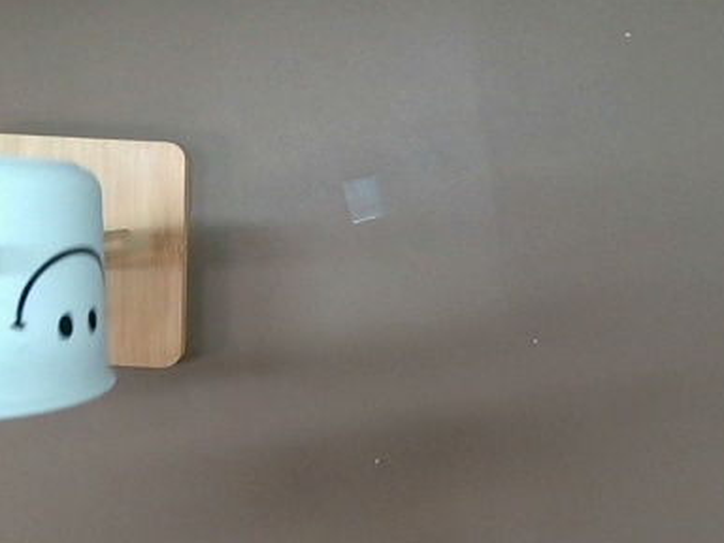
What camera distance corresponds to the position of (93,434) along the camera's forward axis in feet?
1.766

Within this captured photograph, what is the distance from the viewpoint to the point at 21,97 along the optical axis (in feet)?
1.723

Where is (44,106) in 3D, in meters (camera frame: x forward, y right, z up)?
(0.526, -0.225, 0.116)

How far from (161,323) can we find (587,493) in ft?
1.116

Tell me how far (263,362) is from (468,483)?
0.585 feet

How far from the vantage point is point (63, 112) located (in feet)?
1.725

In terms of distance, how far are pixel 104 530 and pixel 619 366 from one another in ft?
1.332

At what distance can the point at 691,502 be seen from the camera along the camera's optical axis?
21.18 inches

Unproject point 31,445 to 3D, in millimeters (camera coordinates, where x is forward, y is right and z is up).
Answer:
(539, -248, -131)

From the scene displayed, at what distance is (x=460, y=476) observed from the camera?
0.538 metres

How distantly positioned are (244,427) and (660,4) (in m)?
0.423

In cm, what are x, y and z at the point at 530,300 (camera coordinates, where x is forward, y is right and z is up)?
(53.1, 12.3, -2.2)

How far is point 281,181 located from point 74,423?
23.7cm

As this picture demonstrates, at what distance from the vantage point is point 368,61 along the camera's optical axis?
0.523m

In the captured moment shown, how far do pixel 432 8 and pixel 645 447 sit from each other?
0.354 metres

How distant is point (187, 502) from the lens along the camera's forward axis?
1.772ft

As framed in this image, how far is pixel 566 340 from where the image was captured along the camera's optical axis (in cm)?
53.2

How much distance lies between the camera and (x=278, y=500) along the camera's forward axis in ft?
1.771
